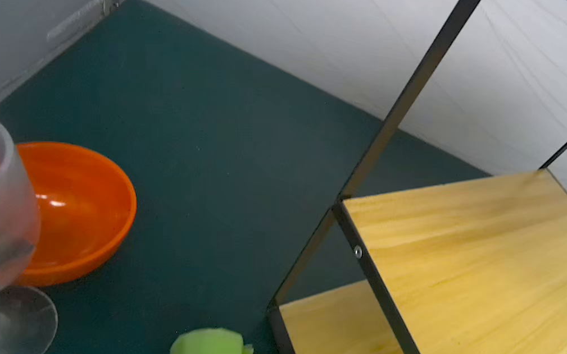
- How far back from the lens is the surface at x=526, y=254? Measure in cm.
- ~26.7 cm
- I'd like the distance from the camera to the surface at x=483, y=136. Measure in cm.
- ~63.9 cm
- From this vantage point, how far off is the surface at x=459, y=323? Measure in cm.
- ~20.8 cm
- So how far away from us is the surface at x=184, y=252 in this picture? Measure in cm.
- ~38.8 cm
